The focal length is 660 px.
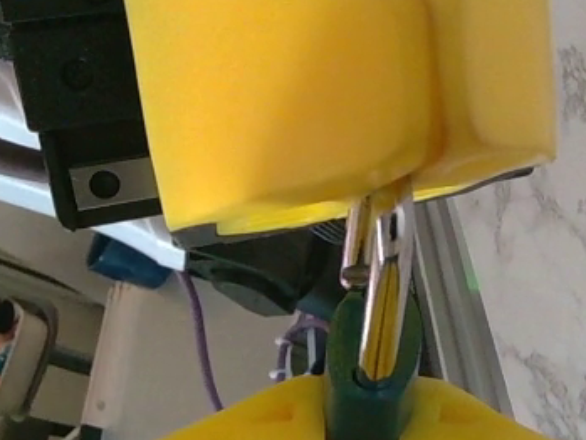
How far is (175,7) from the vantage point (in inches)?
2.56

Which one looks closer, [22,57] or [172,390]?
[22,57]

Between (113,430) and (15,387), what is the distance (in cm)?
115.6

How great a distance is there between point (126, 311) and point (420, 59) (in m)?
0.884

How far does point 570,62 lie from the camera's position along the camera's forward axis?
15.71 inches

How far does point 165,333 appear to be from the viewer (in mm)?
775

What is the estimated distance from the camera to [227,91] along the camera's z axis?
0.208 feet

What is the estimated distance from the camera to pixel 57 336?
2.017 meters

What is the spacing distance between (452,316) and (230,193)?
0.360m

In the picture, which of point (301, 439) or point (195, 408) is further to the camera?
point (195, 408)

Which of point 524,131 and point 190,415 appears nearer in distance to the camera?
point 524,131

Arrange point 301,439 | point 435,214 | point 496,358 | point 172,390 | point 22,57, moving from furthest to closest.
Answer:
point 172,390 > point 435,214 > point 496,358 > point 22,57 > point 301,439

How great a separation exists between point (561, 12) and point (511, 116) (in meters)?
0.417

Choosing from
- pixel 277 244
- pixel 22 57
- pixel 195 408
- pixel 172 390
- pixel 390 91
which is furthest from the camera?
pixel 172 390

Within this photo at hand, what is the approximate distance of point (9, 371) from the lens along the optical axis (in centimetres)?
178.5

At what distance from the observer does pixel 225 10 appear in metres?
0.061

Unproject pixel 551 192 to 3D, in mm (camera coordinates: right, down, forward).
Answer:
(150, -16, 372)

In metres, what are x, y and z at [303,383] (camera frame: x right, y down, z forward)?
(0.002, 0.022, 0.091)

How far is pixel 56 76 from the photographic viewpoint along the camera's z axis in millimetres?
124

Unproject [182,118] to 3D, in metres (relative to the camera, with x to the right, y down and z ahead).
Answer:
(-0.011, -0.011, 0.069)

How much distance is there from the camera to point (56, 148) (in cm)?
13.4
